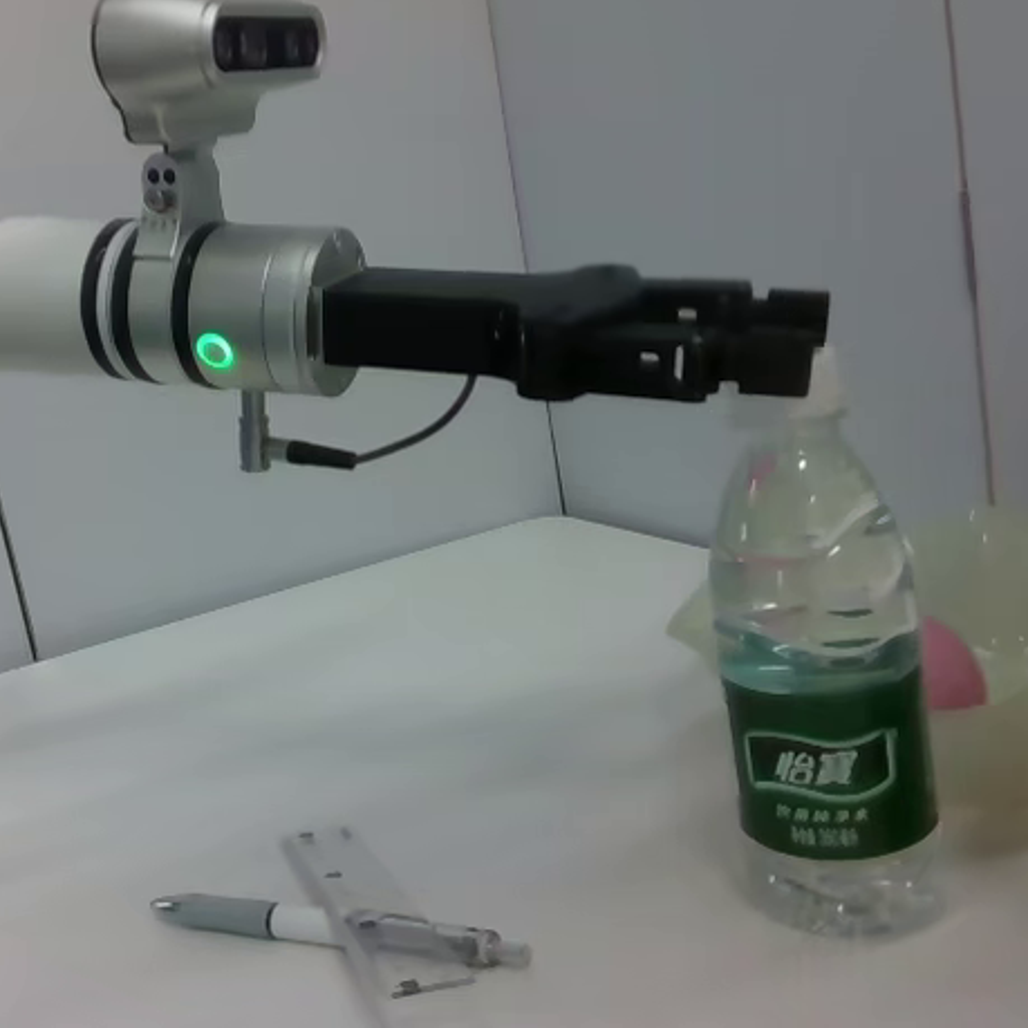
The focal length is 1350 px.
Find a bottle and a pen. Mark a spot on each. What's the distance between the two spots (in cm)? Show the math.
Bottle: at (811, 592), depth ~ 40.3 cm
Pen: at (245, 917), depth ~ 49.0 cm
Difference across the image ~ 21.3 cm
Depth difference = 49.0 - 40.3 = 8.7 cm
Total distance = sqrt(difference across the image**2 + depth difference**2) = sqrt(21.3**2 + 8.7**2) = 23.0 cm
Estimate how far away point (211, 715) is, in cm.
72.9
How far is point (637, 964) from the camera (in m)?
0.432
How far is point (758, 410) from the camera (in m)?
0.400
